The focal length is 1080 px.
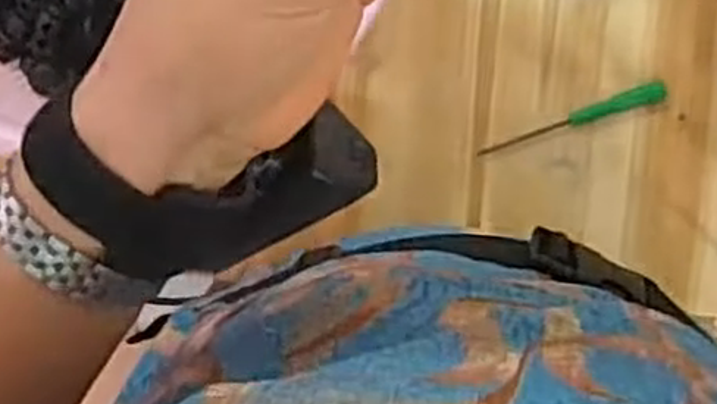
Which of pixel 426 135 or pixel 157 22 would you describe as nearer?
pixel 157 22

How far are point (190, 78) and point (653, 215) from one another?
352 millimetres

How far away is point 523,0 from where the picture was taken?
1.820 ft

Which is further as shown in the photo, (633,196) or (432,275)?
(633,196)

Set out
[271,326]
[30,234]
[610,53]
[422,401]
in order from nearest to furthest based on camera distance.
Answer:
[422,401] → [30,234] → [271,326] → [610,53]

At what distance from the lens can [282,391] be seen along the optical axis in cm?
25.9

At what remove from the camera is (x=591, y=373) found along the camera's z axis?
32.6 centimetres

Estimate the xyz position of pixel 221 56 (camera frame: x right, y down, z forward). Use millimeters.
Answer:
(-33, -35, 260)

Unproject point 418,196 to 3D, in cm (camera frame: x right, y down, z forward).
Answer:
(3.1, -0.3, 56.7)

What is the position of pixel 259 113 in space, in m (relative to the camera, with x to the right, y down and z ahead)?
(-0.026, -0.023, 0.286)

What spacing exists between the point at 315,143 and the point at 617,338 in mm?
125

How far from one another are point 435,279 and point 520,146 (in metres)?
0.197

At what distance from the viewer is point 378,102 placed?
1.854ft

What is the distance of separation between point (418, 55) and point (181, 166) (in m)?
0.293

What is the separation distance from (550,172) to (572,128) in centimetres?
2.5

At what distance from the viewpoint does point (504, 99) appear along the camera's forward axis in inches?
22.11

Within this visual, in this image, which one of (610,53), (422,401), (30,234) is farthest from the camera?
(610,53)

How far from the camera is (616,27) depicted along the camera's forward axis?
552 mm

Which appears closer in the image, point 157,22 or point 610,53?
point 157,22

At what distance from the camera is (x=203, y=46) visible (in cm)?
25.7

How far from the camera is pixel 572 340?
1.159ft

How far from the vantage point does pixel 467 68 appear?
1.838ft

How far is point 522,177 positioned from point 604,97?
0.057 metres
